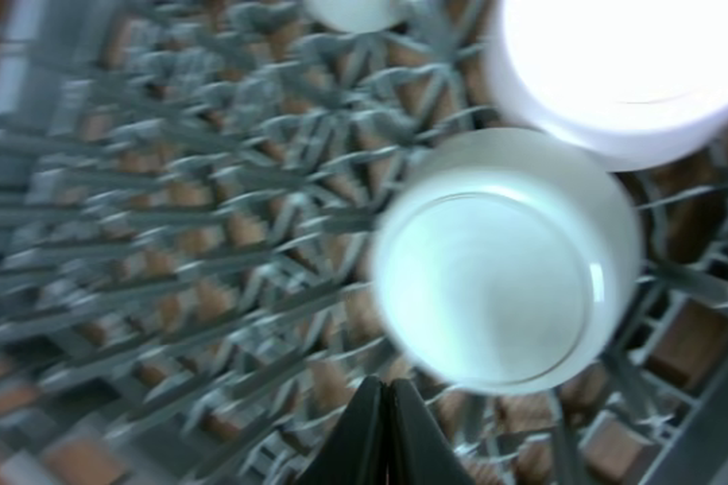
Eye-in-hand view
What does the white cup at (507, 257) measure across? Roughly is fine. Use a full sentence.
The white cup at (507, 257) has a width of 10 centimeters.
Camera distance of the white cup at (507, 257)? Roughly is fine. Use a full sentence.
Judging by eye, the white cup at (507, 257) is 16 centimeters from the camera.
